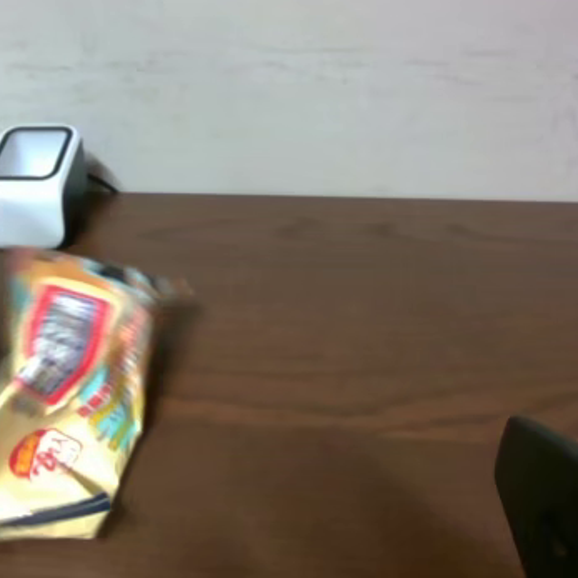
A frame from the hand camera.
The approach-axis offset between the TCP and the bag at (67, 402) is one hundred fifty millimetres.
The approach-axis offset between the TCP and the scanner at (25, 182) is three hundred ninety-four millimetres.
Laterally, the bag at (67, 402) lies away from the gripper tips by seventy-four millimetres to the left.
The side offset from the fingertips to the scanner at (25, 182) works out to one hundred sixty-seven millimetres to the left.
